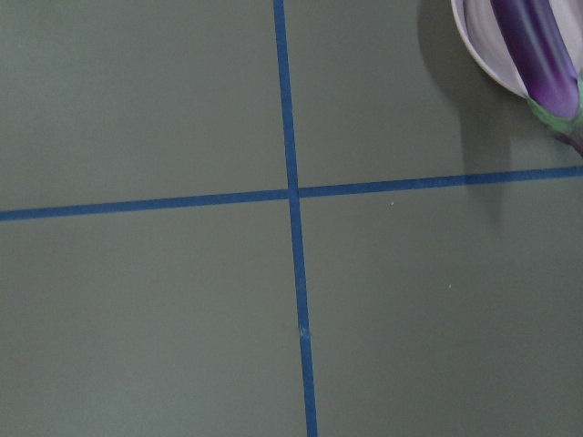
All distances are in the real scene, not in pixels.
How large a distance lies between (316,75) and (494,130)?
176 millimetres

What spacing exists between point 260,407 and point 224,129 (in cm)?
27.0

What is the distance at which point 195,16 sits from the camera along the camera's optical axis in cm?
41.3

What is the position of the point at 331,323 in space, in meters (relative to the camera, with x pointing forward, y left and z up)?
(0.405, -0.037, -0.098)

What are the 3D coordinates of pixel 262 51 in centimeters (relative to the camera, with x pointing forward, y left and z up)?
(41.0, 2.8, 16.4)

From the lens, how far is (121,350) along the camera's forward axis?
414 millimetres

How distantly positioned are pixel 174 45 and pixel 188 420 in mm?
365

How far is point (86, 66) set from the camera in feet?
1.369

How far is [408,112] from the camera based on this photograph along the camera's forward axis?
1.323 feet

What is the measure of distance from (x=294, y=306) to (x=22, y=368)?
0.278 metres

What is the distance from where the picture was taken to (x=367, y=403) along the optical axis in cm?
40.3

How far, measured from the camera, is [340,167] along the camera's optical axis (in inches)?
15.97

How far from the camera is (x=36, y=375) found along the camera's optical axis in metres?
0.417

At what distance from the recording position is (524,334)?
39.7cm

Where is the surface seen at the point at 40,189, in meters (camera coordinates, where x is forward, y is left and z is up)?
(0.418, 0.249, 0.031)

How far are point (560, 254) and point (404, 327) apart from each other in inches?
6.35

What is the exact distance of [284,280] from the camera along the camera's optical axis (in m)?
0.407

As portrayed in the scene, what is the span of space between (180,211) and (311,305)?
0.155 metres
